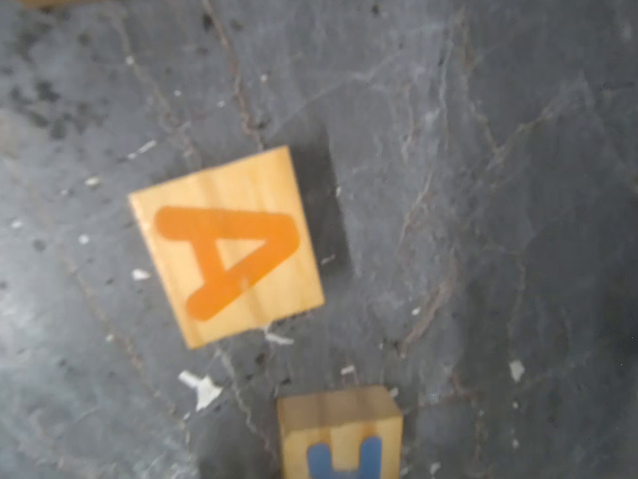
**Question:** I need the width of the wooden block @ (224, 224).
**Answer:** 2.9 cm.

